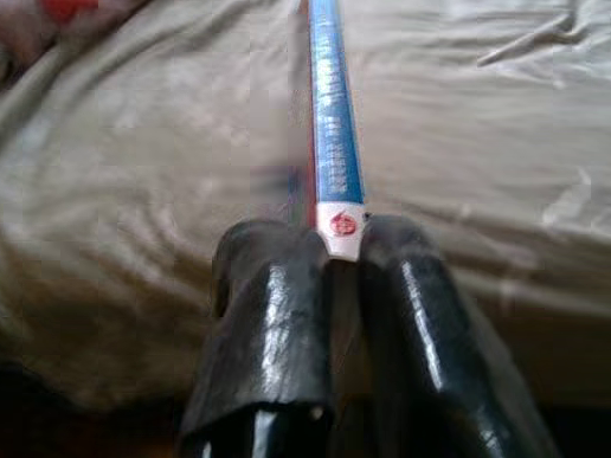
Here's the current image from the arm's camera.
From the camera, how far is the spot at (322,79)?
About 5.8 inches.
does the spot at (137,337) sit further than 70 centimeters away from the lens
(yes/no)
no
